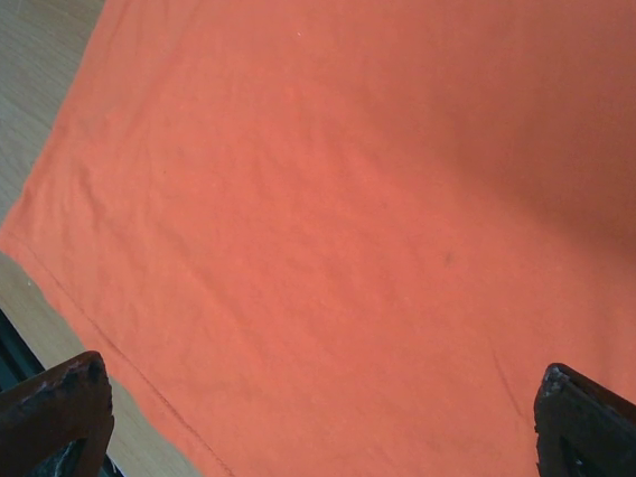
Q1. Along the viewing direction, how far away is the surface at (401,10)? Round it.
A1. The surface at (401,10) has a depth from the camera of 23 cm.

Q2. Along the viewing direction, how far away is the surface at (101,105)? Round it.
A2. The surface at (101,105) has a depth from the camera of 33 cm.

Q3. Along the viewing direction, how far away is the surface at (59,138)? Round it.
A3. The surface at (59,138) has a depth from the camera of 35 cm.

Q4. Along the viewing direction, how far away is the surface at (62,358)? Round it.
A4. The surface at (62,358) has a depth from the camera of 34 cm.

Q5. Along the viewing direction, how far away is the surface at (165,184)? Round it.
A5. The surface at (165,184) has a depth from the camera of 30 cm.

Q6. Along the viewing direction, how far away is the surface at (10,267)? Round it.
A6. The surface at (10,267) has a depth from the camera of 37 cm.

